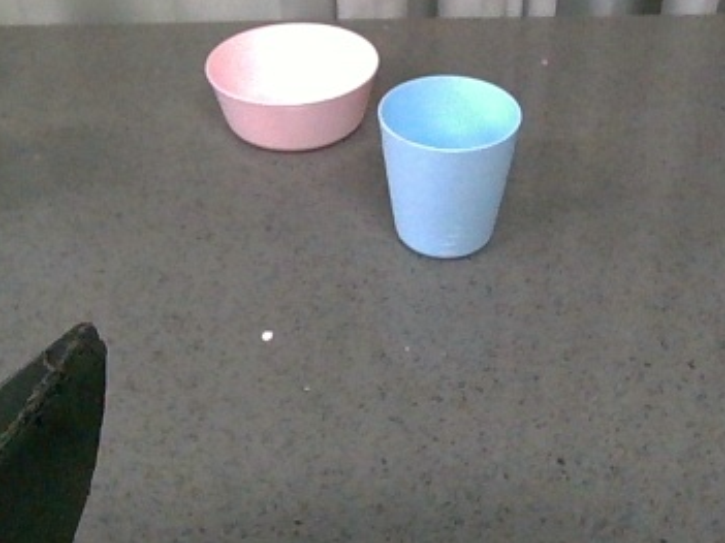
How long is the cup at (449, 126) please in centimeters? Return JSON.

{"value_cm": 10.4}

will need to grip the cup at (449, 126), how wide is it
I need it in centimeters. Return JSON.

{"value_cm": 6.5}

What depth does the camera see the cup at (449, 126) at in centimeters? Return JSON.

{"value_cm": 48.5}

